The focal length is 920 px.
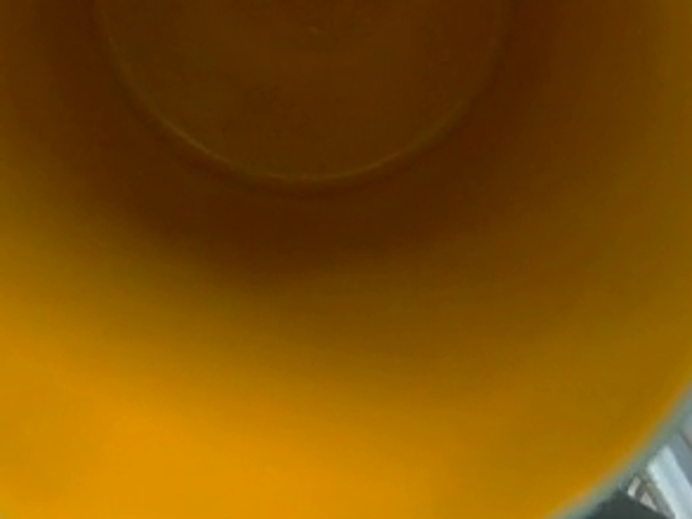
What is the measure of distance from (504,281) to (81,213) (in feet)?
0.172

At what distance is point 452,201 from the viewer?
134mm

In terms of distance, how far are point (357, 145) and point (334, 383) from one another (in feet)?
0.207

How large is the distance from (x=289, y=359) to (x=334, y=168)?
56 mm

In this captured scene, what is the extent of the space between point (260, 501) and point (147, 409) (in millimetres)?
18

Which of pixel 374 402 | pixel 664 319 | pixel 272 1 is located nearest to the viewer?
pixel 664 319

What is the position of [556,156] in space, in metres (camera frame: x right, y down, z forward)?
(0.026, -0.012, 0.113)

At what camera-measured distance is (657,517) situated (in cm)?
9.5

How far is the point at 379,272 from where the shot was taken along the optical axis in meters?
0.127

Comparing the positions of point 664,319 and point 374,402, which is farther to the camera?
point 374,402

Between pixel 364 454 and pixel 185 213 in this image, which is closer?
pixel 364 454

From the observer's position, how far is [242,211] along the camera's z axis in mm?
146

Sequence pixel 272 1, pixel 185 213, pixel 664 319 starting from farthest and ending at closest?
1. pixel 272 1
2. pixel 185 213
3. pixel 664 319

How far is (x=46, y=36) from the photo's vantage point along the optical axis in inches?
4.73

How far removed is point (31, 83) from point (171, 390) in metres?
0.042

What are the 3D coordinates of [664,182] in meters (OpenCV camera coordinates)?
(0.030, -0.007, 0.087)

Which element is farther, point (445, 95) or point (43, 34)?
point (445, 95)

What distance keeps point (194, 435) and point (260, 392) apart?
11 mm

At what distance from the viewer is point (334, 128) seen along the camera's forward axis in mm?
160

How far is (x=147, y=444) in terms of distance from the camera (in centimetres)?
9.3

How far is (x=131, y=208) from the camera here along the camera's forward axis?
126 millimetres

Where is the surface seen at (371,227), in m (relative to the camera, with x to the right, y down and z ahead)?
(0.004, -0.005, 0.140)

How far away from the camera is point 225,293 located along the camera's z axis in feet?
0.402
